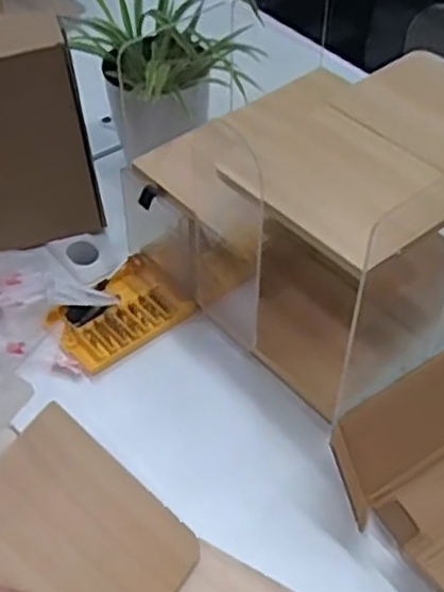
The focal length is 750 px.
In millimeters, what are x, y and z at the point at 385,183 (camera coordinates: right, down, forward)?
(175, -119, 831)

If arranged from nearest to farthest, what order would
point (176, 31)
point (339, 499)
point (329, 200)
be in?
point (339, 499), point (329, 200), point (176, 31)

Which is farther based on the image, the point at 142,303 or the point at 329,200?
the point at 142,303

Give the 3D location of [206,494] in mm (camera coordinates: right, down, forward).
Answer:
(-17, 213, 788)

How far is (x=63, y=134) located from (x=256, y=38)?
1.001 feet

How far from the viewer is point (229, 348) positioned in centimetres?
91.1

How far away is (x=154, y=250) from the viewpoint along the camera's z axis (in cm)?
96.3

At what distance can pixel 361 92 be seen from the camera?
82.4 centimetres

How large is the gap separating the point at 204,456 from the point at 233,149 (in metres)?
0.329

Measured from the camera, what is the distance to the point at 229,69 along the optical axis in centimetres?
101.3

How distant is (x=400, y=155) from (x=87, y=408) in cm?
44.9

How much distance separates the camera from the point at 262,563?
0.723 metres

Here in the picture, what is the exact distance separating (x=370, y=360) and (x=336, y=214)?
0.194 m

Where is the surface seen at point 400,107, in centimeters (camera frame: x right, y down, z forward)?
(19.0, -19.8, 83.0)

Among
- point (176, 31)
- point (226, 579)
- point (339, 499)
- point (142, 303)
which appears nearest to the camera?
point (226, 579)

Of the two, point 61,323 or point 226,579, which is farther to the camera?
point 61,323

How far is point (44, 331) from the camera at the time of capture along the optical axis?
90.9 centimetres

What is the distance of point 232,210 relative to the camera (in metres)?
0.798

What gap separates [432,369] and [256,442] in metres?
0.205

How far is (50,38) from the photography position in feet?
2.768

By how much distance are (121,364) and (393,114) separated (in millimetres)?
416

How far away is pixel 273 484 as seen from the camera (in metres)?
0.784
